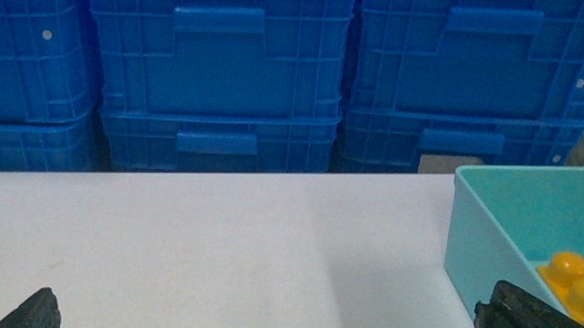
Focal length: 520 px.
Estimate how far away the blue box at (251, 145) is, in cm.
68.4
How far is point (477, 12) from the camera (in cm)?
59.7
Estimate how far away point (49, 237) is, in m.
0.527
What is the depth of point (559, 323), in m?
0.088
